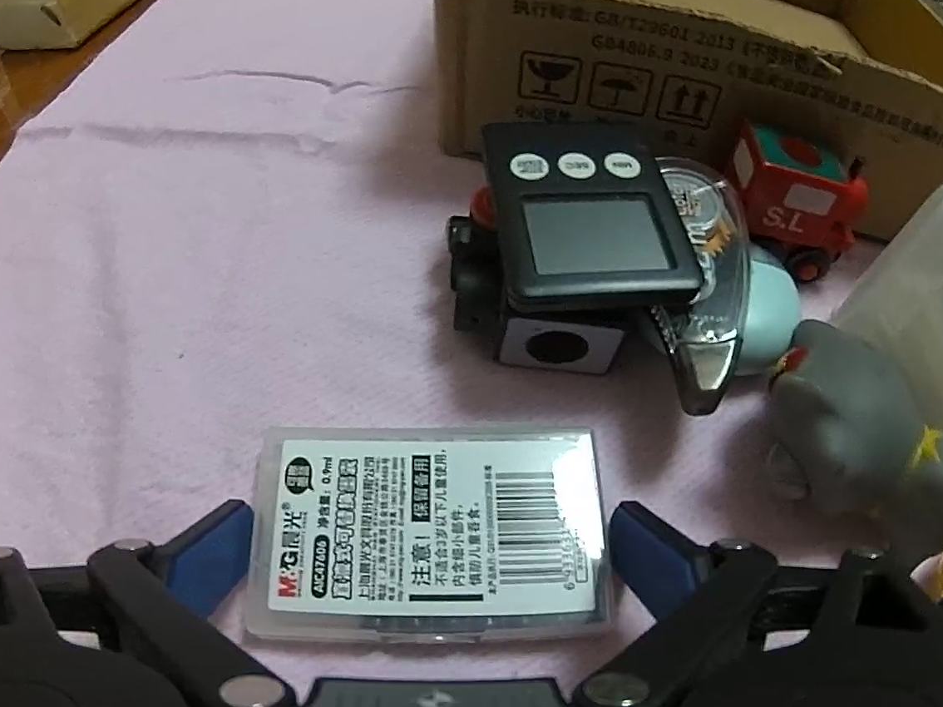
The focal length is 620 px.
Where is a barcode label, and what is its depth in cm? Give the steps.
Location: (531, 526)
Edges: (497, 529), (567, 526)
Size in the image = √((567 − 497)² + (529 − 526)²) = 70 px
Physical size ≈ 1.7 cm
Depth = focal length × physical size / size in the image = 620 × 1.7 / 70 = 15.1 cm
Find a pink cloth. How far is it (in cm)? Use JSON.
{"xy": [199, 255], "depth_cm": 20.5}
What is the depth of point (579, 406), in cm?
17.6
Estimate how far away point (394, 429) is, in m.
0.155
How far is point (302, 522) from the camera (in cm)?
14.2
